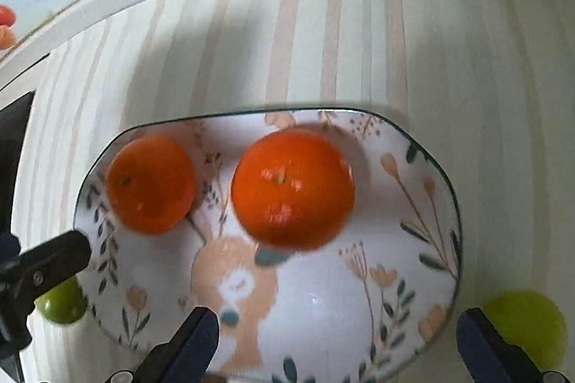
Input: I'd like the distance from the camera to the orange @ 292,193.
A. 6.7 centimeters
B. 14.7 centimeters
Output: B
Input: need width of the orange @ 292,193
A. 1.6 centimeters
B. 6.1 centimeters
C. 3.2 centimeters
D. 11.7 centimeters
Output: B
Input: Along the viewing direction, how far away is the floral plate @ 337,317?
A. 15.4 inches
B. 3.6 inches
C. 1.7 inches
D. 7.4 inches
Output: D
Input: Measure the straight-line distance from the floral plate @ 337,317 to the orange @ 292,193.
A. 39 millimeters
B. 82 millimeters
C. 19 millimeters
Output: B
